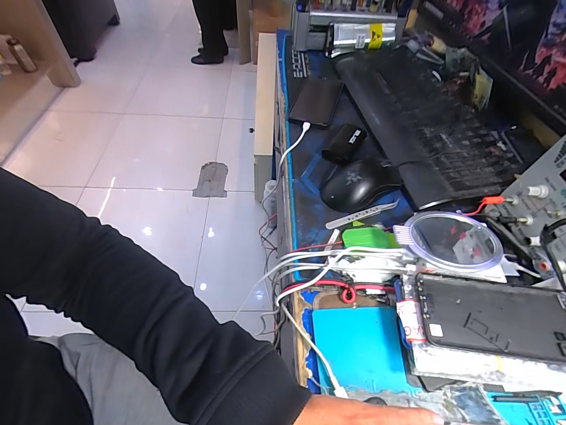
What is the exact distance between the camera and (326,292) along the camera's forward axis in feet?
1.12

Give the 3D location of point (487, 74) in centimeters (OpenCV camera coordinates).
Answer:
(38.9, -26.2, 55.0)

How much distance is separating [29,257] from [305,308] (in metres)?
0.27

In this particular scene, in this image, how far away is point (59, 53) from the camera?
2051mm

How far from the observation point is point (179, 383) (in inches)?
8.51

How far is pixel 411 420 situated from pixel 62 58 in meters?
2.79

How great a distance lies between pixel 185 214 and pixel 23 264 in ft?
5.00

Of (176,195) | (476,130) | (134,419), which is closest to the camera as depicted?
(134,419)

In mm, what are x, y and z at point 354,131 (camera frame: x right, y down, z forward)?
(123, -138, 492)

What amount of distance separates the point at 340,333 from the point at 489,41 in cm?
61.5

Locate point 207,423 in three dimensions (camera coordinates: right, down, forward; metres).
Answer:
(-0.050, 0.141, 0.193)

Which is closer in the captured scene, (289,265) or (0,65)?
(289,265)

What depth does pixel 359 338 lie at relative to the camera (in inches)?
12.11

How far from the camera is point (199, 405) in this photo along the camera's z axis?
201 millimetres

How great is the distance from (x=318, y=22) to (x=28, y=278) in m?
0.73

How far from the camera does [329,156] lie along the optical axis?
47.5 cm

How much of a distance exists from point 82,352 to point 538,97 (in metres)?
0.83

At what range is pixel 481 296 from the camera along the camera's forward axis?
11.90 inches

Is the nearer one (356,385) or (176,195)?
(356,385)

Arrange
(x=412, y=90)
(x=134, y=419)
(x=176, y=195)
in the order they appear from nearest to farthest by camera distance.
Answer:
(x=134, y=419) → (x=412, y=90) → (x=176, y=195)

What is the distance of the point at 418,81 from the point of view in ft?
1.90

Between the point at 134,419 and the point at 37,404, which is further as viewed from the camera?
the point at 134,419

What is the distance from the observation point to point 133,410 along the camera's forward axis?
16.01 inches
